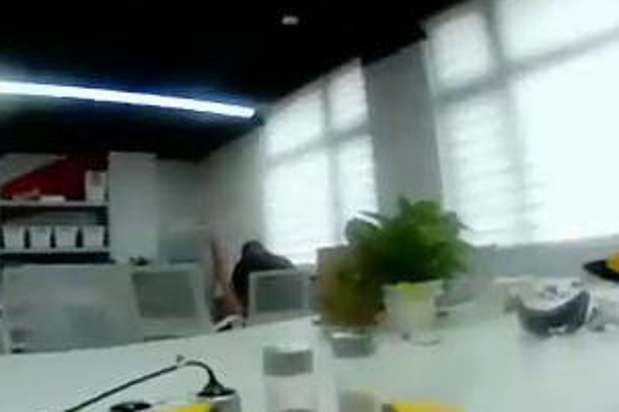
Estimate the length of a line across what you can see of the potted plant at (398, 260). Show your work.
Actual size: about 34.8 cm
Opposite edges: (373, 306), (432, 200)
Apparent size = sqrt((432 - 373)^2 + (306 - 200)^2) = 121 px
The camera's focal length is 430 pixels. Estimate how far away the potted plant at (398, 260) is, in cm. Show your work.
Distance from the camera = focal length * actual size / apparent size = 430 * 34.8 / 121 = 123.7 cm
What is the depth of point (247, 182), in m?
5.057
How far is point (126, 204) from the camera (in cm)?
507.4
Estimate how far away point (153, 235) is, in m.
5.159
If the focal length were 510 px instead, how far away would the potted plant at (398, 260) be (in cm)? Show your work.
Distance from the camera = focal length * actual size / apparent size = 510 * 34.8 / 121 = 146.7 cm
